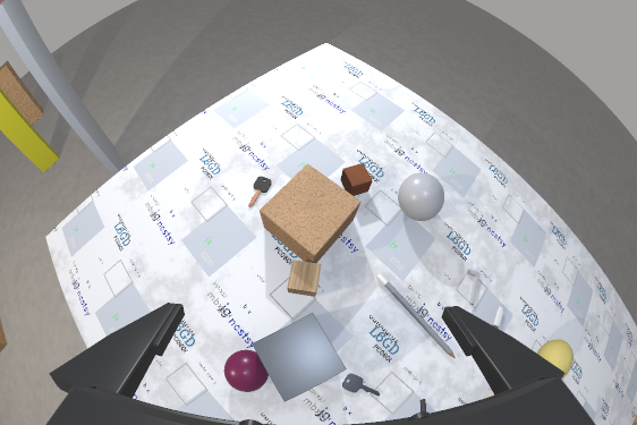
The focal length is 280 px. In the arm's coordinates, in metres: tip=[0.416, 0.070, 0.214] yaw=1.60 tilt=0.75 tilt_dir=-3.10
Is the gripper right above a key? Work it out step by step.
Key: pixel (356, 384)
Going straight down, the gripper lands at: (306, 328)
Offset right in the picture ≈ 0.054 m
Offset up in the picture ≈ -0.060 m
Picture right, in the arm's axes = (cos(yaw), sin(yaw)) = (cos(1.60), sin(1.60)) = (-0.029, 1.000)
Picture up, in the arm's axes = (-sin(yaw), cos(yaw)) = (-1.000, -0.029)
Move = offset right · picture right + offset up · picture up = 0.054 · (-0.029, 1.000) + (-0.060) · (-1.000, -0.029) = (0.058, 0.056) m
Target = tip + move = (0.416, 0.070) + (0.058, 0.056) = (0.474, 0.126) m
Distance to move = √(0.058² + 0.056²) = 0.081 m
Lined up (within 0.02 m)? 0.081 ≥ 0.02, so no
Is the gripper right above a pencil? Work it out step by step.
Pencil: pixel (415, 314)
Going straight down, the gripper lands at: (306, 328)
Offset right in the picture ≈ 0.119 m
Offset up in the picture ≈ 0.012 m
Picture right, in the arm's axes = (cos(yaw), sin(yaw)) = (cos(1.60), sin(1.60)) = (-0.029, 1.000)
Picture up, in the arm's axes = (-sin(yaw), cos(yaw)) = (-1.000, -0.029)
Move = offset right · picture right + offset up · picture up = 0.119 · (-0.029, 1.000) + 0.012 · (-1.000, -0.029) = (-0.015, 0.119) m
Target = tip + move = (0.416, 0.070) + (-0.015, 0.119) = (0.401, 0.189) m
Distance to move = √((-0.015)² + 0.119²) = 0.120 m
Lined up (within 0.02 m)? 0.120 ≥ 0.02, so no
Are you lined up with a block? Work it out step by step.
Block: pixel (304, 278)
Going straight down, the gripper lands at: (306, 328)
Offset right in the picture ≈ -0.002 m
Offset up in the picture ≈ 0.050 m
Picture right, in the arm's axes = (cos(yaw), sin(yaw)) = (cos(1.60), sin(1.60)) = (-0.029, 1.000)
Picture up, in the arm's axes = (-sin(yaw), cos(yaw)) = (-1.000, -0.029)
Move = offset right · picture right + offset up · picture up = -0.002 · (-0.029, 1.000) + 0.050 · (-1.000, -0.029) = (-0.050, -0.003) m
Target = tip + move = (0.416, 0.070) + (-0.050, -0.003) = (0.366, 0.067) m
Distance to move = √((-0.050)² + (-0.003)²) = 0.050 m
Lined up (within 0.02 m)? 0.050 ≥ 0.02, so no
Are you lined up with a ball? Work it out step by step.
Ball: pixel (245, 371)
Going straight down, the gripper lands at: (306, 328)
Offset right in the picture ≈ -0.051 m
Offset up in the picture ≈ -0.043 m
Picture right, in the arm's axes = (cos(yaw), sin(yaw)) = (cos(1.60), sin(1.60)) = (-0.029, 1.000)
Picture up, in the arm's axes = (-sin(yaw), cos(yaw)) = (-1.000, -0.029)
Move = offset right · picture right + offset up · picture up = -0.051 · (-0.029, 1.000) + (-0.043) · (-1.000, -0.029) = (0.044, -0.050) m
Target = tip + move = (0.416, 0.070) + (0.044, -0.050) = (0.460, 0.020) m
Distance to move = √(0.044² + (-0.050)²) = 0.067 m
Lined up (within 0.02 m)? 0.067 ≥ 0.02, so no
